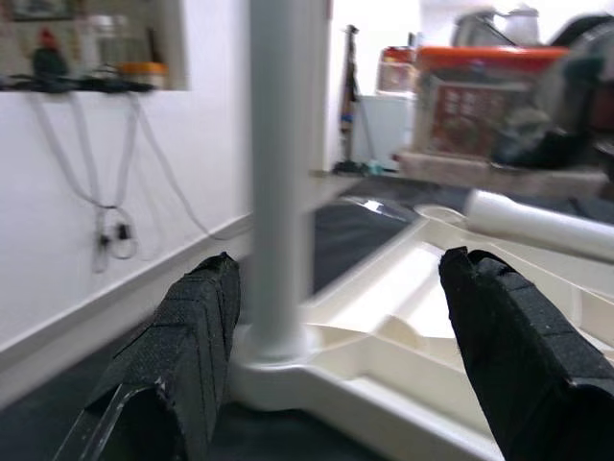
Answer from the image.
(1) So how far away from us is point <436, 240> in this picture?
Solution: about 43.6 centimeters
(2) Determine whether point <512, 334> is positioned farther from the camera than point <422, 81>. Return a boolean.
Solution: false
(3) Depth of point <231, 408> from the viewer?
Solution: about 23.1 centimeters
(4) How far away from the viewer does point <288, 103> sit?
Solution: about 17.2 centimeters
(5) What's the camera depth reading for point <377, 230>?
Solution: about 51.2 centimeters
